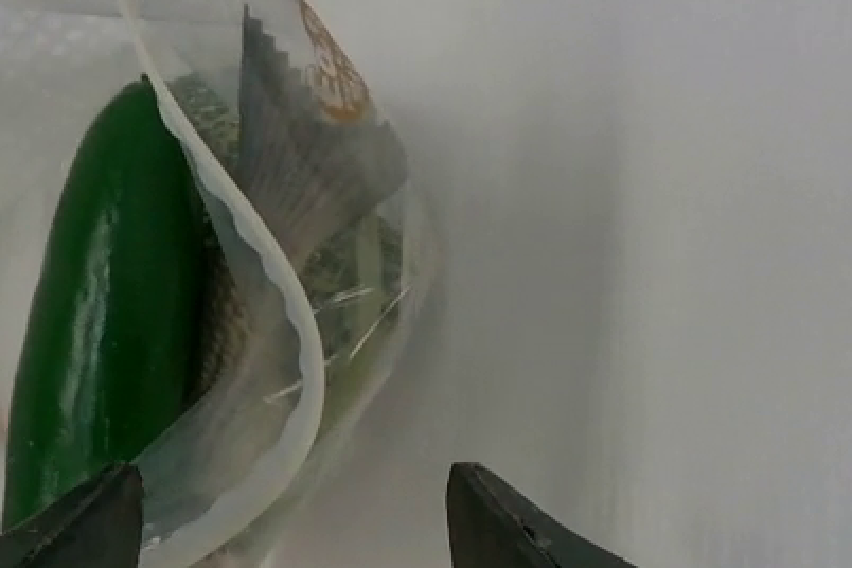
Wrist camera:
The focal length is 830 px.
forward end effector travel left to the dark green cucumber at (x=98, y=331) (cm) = 5.1
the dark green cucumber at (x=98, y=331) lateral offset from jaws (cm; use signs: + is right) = -4.6
